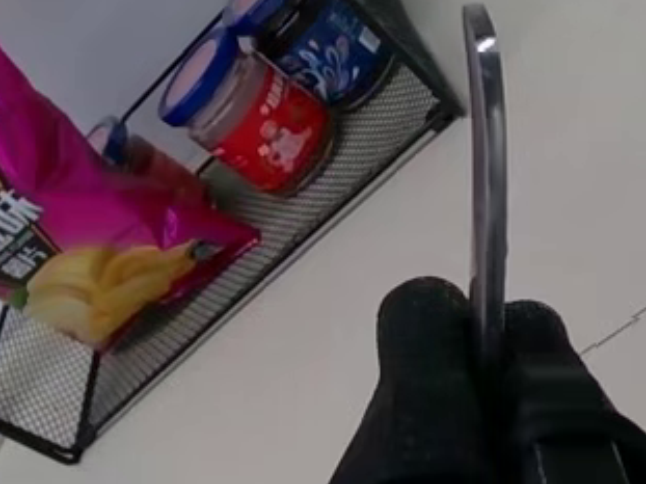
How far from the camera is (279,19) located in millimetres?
423

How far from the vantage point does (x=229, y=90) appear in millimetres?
419

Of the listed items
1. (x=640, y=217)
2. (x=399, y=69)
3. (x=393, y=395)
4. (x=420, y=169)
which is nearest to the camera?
(x=393, y=395)

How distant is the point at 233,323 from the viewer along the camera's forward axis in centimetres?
42.1

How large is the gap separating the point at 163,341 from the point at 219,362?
68mm

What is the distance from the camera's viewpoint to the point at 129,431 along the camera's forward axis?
44.0 centimetres

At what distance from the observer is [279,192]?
1.482 feet

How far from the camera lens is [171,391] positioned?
43.0 cm

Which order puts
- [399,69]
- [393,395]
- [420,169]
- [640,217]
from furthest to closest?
[399,69]
[420,169]
[640,217]
[393,395]

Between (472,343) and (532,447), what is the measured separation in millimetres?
17

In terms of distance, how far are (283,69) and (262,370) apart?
16.6 centimetres

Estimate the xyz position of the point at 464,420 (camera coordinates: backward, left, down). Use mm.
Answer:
(-66, -12, 15)

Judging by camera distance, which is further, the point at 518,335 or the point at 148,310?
the point at 148,310

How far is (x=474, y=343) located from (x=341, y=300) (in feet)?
0.91

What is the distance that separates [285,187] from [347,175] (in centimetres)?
4.6

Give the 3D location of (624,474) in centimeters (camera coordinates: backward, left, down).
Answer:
(-6.4, -2.5, 1.9)

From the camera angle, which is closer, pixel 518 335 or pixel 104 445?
pixel 518 335

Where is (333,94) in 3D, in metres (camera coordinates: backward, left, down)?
(-0.450, -0.006, -0.080)

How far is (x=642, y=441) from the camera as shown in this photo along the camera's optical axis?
0.221 ft

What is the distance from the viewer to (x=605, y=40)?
12.70 inches

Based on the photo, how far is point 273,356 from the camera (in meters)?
0.38

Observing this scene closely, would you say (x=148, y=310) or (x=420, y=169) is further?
(x=148, y=310)
